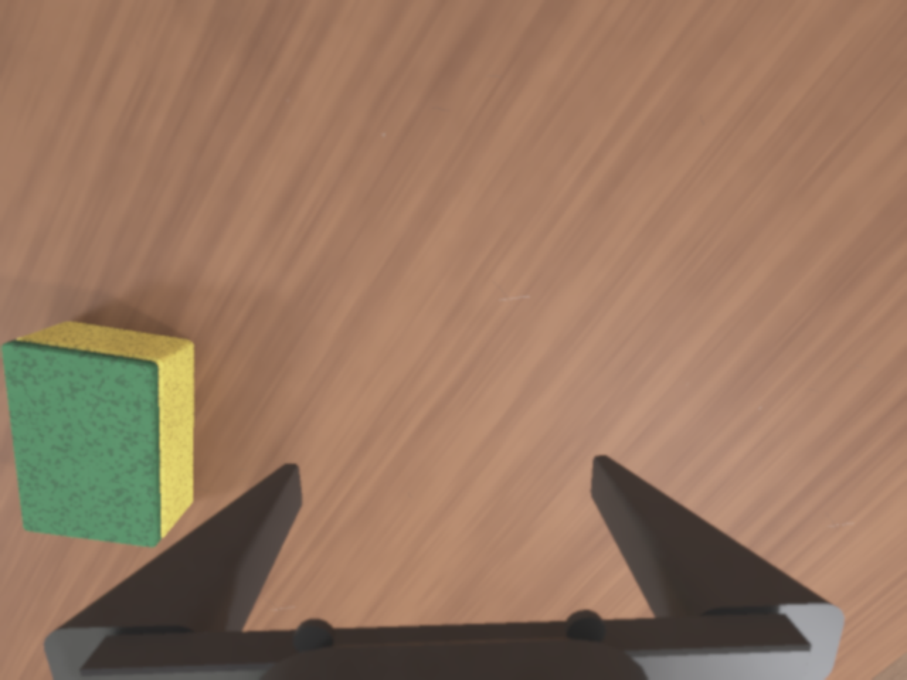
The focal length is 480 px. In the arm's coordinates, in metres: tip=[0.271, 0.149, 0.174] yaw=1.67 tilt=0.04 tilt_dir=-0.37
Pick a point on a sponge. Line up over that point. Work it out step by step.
Sponge: pixel (101, 431)
Spot straight below the gripper: (448, 324)
Error right in the image: about -0.157 m
Error up in the image: about -0.038 m
Image right, in the arm's axes = (cos(yaw), sin(yaw)) = (cos(1.67), sin(1.67)) = (-0.099, 0.995)
Image up, in the arm's axes = (-sin(yaw), cos(yaw)) = (-0.995, -0.099)
Move = error right * image right + error up * image up = -0.157 * (-0.099, 0.995) + (-0.038) * (-0.995, -0.099) = (0.053, -0.152) m
Goal = tip + move = (0.271, 0.149) + (0.053, -0.152) = (0.324, -0.003) m
Length of the move = sqrt(0.053^2 + (-0.152)^2) = 0.161 m
Lined up before the move (within 0.02 m)? 0.161 >= 0.02, so no
